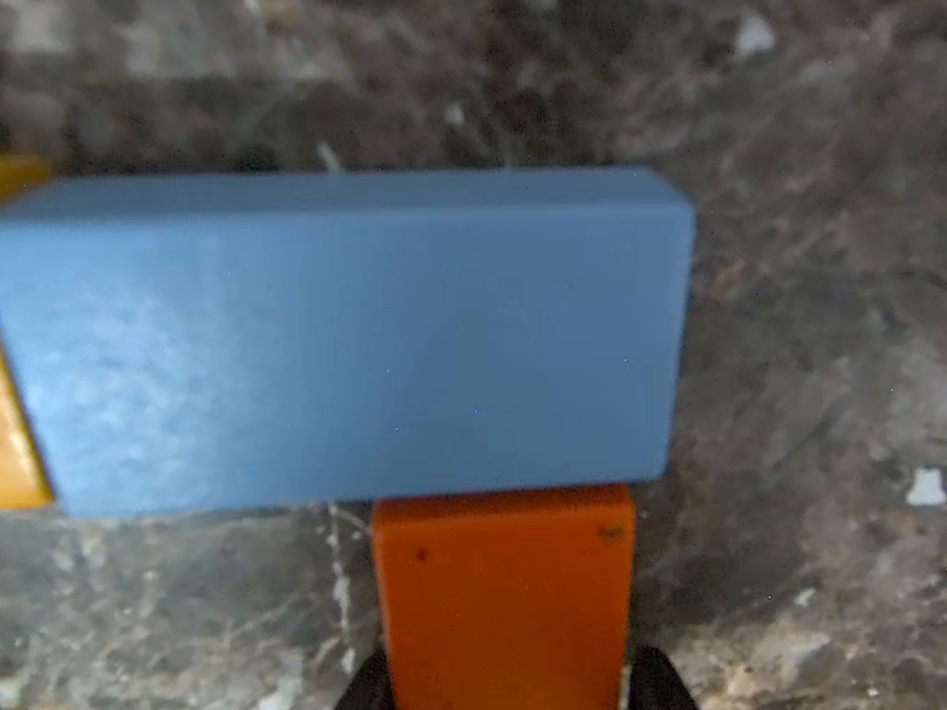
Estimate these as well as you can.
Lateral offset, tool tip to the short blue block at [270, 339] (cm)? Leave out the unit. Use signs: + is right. -2.2
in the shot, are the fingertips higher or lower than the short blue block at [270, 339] lower
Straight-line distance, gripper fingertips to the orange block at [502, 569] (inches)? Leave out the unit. 1.2
